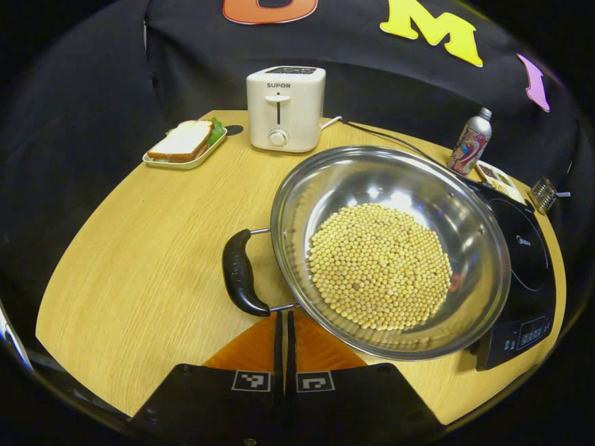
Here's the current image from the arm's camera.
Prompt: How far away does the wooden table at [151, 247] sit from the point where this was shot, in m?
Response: It's 0.219 m away.

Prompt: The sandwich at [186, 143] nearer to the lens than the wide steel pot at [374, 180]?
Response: nope

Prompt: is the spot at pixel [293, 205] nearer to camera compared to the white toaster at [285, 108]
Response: yep

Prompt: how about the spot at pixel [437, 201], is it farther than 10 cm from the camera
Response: yep

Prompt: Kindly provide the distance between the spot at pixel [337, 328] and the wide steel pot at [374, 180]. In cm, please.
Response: My estimate is 21.7 cm.

